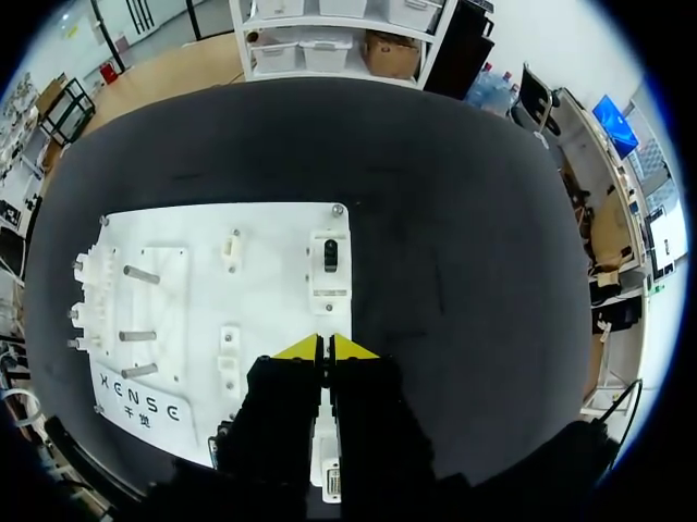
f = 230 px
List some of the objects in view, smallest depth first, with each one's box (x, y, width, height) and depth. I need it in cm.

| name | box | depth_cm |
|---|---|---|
| white plastic connector holder | [218, 325, 24, 74] | 15.3 |
| white assembly board | [73, 202, 279, 265] | 15.8 |
| white plastic connector holder | [221, 229, 21, 45] | 16.5 |
| white shelf | [252, 48, 165, 40] | 104.3 |
| plastic water bottle | [464, 62, 32, 46] | 110.5 |

